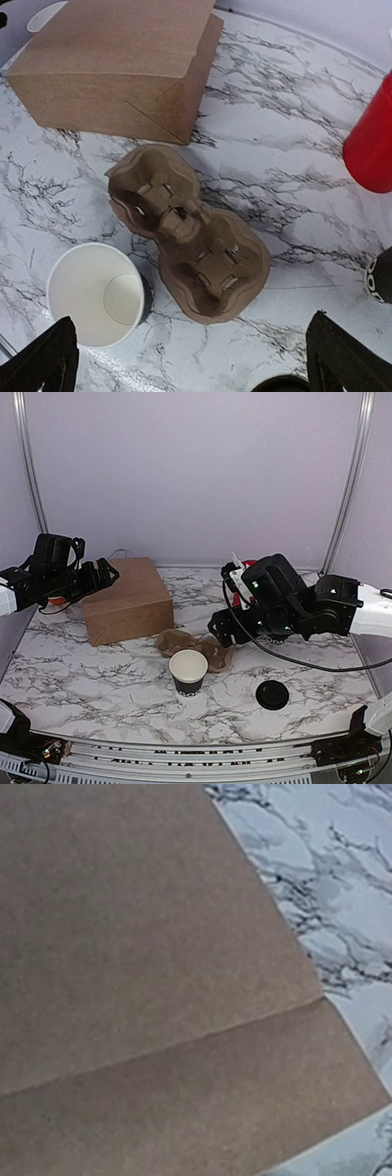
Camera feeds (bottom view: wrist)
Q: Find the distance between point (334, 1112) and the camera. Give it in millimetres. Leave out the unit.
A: 262
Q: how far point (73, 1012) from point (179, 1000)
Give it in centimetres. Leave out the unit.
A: 4.5
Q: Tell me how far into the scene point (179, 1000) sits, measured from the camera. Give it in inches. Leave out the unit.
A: 9.8
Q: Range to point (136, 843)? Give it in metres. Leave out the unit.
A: 0.276
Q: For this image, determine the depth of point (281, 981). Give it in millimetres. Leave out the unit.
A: 285
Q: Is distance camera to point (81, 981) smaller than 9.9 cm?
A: No.
